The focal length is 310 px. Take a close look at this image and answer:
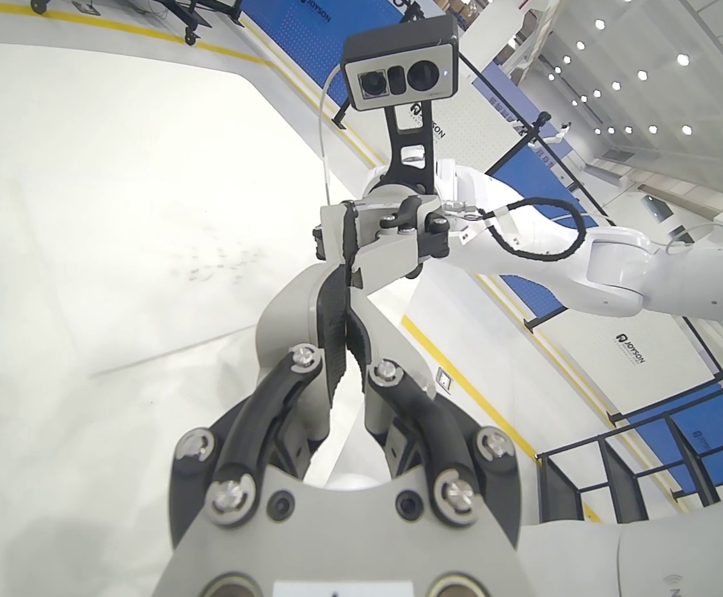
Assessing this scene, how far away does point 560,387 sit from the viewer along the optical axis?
125.30 inches

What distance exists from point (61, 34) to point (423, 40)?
2.174 m

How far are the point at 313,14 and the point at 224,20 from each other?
2.799 ft

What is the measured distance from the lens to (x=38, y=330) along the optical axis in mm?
198

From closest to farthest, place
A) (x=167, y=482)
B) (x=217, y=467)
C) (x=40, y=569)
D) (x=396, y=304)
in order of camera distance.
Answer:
(x=217, y=467)
(x=40, y=569)
(x=167, y=482)
(x=396, y=304)

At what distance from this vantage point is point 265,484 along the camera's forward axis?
6.2 centimetres

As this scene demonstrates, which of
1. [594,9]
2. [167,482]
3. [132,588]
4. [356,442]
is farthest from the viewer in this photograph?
[594,9]

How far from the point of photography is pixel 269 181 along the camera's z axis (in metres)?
0.480

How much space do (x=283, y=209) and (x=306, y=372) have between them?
1.409ft

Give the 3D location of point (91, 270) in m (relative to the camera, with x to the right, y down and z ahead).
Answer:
(-0.227, -0.023, 0.242)

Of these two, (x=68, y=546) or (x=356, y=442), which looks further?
(x=356, y=442)

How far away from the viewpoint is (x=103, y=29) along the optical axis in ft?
4.849

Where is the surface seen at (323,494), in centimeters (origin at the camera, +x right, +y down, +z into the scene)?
(-0.8, 3.9, 6.1)

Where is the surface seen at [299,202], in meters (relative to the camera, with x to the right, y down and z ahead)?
(-0.104, -0.162, 0.510)

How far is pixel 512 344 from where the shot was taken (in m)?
2.923

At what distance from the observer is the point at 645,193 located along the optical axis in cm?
479.9

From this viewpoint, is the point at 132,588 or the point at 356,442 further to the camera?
the point at 356,442

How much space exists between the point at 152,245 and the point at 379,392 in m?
0.303

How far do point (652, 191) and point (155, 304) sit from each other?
6.863 meters

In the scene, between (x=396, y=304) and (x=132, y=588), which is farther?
(x=396, y=304)

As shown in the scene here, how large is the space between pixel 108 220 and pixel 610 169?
7.205 metres

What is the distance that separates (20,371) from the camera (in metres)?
0.180

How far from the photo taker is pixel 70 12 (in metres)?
1.370
